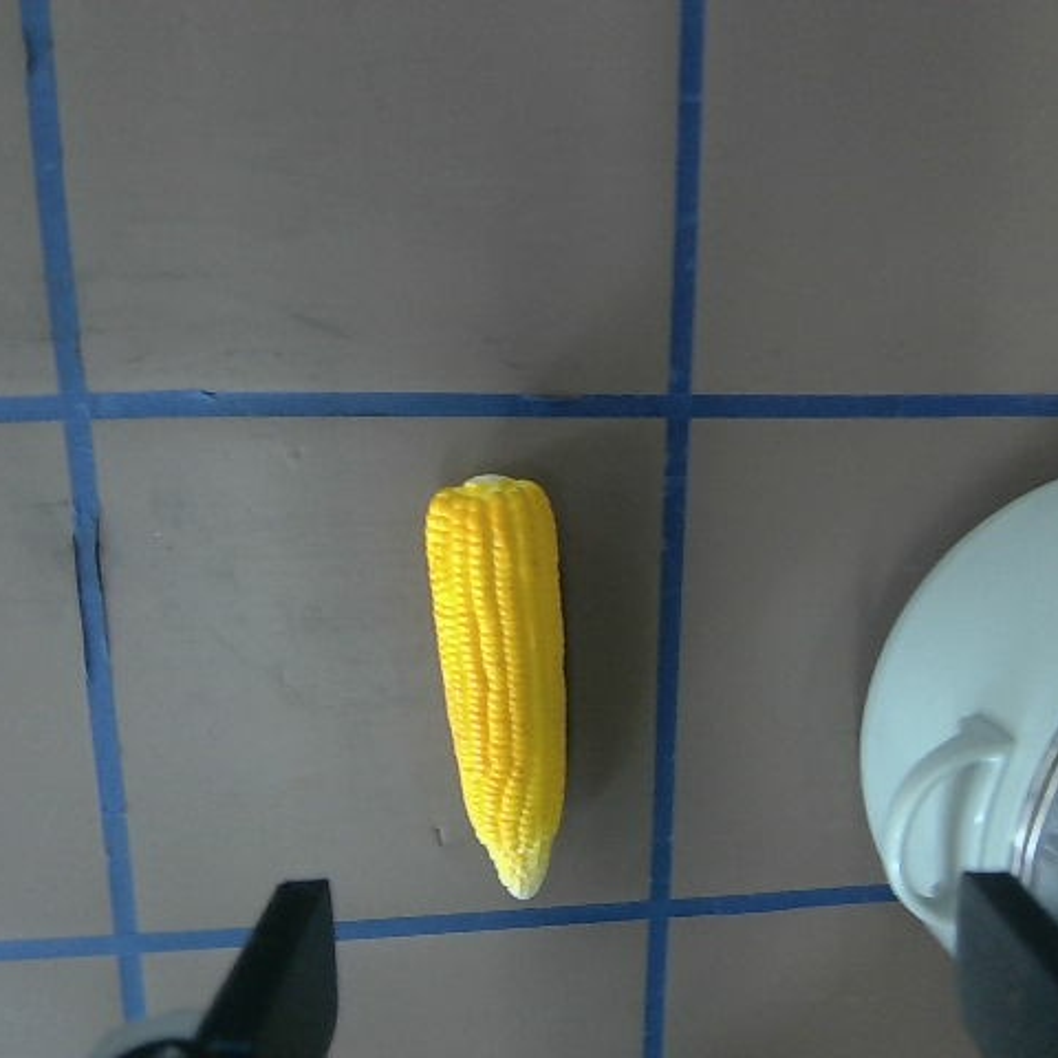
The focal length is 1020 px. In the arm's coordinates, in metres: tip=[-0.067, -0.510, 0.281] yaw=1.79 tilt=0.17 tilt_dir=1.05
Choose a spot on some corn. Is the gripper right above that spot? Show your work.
Corn: pixel (490, 527)
Where the gripper would land: (508, 545)
Gap right in the picture ~ -0.008 m
Gap up in the picture ~ 0.007 m
Picture right, in the arm's axes = (cos(yaw), sin(yaw)) = (cos(1.79), sin(1.79)) = (-0.217, 0.976)
Picture up, in the arm's axes = (-sin(yaw), cos(yaw)) = (-0.976, -0.217)
Move = gap right * picture right + gap up * picture up = -0.008 * (-0.217, 0.976) + 0.007 * (-0.976, -0.217) = (-0.005, -0.009) m
New position = tip + move = (-0.067, -0.510) + (-0.005, -0.009) = (-0.072, -0.519) m
Length of the move = sqrt((-0.005)**2 + (-0.009)**2) = 0.010 m
Lined up (within 0.02 m)? 0.010 < 0.02, so yes
